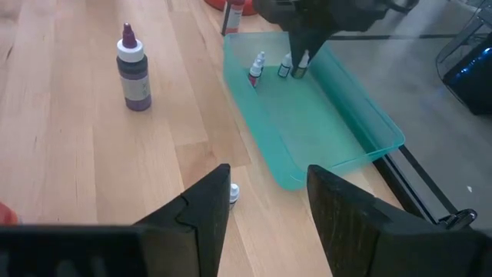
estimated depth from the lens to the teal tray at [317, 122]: 42 centimetres
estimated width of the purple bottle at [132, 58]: 3 centimetres
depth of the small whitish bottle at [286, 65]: 44 centimetres
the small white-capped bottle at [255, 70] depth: 40 centimetres
